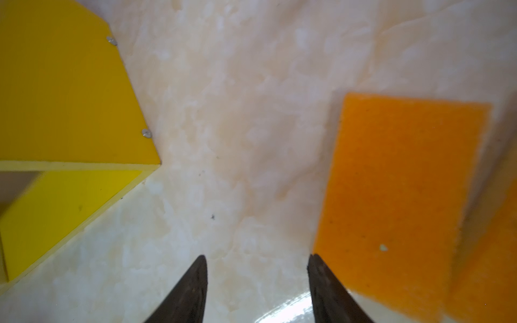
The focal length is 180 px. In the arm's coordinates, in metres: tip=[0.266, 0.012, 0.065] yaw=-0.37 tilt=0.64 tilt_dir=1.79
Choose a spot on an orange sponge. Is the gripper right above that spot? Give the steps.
Orange sponge: at (408, 143)
Going straight down, the gripper lands at: (282, 231)
Error right in the picture: about 0.079 m
Error up in the picture: about 0.061 m
Picture right, in the arm's axes = (cos(yaw), sin(yaw)) = (cos(-0.37), sin(-0.37)) = (0.932, -0.362)
Picture up, in the arm's axes = (-sin(yaw), cos(yaw)) = (0.362, 0.932)
Move = error right * picture right + error up * picture up = 0.079 * (0.932, -0.362) + 0.061 * (0.362, 0.932) = (0.096, 0.028) m
Target = tip + move = (0.266, 0.012) + (0.096, 0.028) = (0.362, 0.040) m
Distance to move = sqrt(0.096^2 + 0.028^2) = 0.100 m
Lined up (within 0.02 m)? 0.100 >= 0.02, so no
